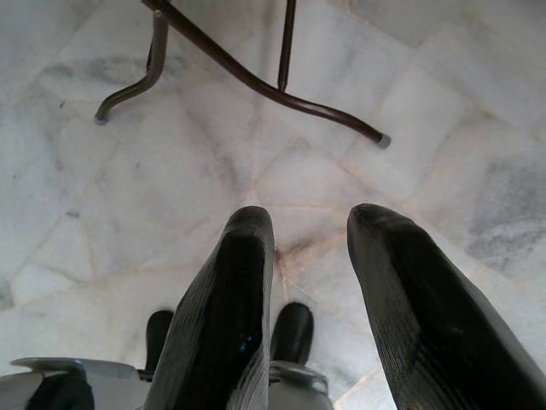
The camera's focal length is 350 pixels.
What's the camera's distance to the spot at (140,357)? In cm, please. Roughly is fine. Approx. 66 cm
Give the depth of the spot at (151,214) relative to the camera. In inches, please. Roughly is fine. Approx. 28 in
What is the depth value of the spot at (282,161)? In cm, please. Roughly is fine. Approx. 71 cm
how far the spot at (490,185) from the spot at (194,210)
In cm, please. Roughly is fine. Approx. 58 cm
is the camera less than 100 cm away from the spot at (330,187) Yep
